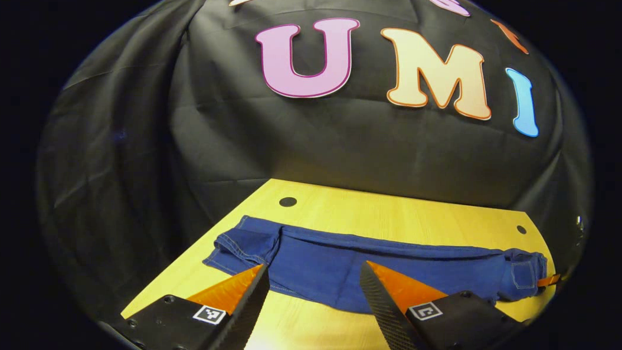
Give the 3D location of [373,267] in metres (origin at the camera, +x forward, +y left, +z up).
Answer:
(0.127, -0.050, -0.082)

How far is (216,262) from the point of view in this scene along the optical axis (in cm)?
33.2

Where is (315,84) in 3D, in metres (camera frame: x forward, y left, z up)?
(0.480, -0.012, 0.291)

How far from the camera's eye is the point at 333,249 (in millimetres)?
372

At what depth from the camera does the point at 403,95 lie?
1.374ft

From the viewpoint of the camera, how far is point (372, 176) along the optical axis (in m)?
0.59

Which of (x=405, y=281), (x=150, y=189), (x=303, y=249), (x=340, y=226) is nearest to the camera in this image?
(x=405, y=281)

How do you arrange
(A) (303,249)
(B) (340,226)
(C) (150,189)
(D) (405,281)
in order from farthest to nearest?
(C) (150,189)
(B) (340,226)
(A) (303,249)
(D) (405,281)

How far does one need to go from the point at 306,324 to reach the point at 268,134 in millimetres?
605

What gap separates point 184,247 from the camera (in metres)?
0.71

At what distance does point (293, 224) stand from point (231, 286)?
39.2 centimetres

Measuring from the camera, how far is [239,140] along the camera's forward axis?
0.65 m

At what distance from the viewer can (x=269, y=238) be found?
40.2 centimetres

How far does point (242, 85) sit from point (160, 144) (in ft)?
1.53

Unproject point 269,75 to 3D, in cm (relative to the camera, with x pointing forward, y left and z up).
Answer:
(50.2, 12.8, 35.1)

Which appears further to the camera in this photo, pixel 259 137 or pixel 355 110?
pixel 259 137

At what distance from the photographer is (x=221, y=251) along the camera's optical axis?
0.36 meters

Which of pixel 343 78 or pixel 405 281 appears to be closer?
pixel 405 281

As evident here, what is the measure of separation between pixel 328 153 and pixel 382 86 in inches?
11.27

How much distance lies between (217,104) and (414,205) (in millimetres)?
800

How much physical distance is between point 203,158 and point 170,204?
0.962 feet

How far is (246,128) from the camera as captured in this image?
62.3cm
